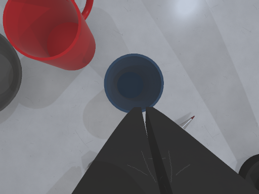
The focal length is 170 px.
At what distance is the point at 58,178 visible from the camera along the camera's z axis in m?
0.290

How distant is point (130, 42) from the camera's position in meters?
0.284

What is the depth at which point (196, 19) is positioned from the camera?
0.945 ft

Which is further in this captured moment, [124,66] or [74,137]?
[74,137]

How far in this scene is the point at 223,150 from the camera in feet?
0.991

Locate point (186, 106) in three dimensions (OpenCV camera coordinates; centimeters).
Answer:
(9.7, 1.7, 29.5)

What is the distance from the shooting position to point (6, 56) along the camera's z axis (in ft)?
0.884

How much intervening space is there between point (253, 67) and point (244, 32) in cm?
6.2

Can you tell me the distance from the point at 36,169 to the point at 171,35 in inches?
12.53

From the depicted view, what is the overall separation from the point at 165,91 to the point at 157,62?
1.96 inches

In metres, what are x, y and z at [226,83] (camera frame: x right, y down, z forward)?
(0.168, -0.024, 0.296)

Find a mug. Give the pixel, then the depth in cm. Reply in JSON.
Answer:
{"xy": [50, 32], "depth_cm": 27.3}

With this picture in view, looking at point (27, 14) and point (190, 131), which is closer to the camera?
point (27, 14)

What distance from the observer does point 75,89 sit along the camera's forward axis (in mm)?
284

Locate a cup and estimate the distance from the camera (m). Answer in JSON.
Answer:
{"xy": [133, 82], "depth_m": 0.284}

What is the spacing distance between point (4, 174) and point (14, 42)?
23.0 centimetres

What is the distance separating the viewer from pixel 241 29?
0.293 metres

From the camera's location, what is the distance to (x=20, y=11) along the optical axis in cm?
19.4
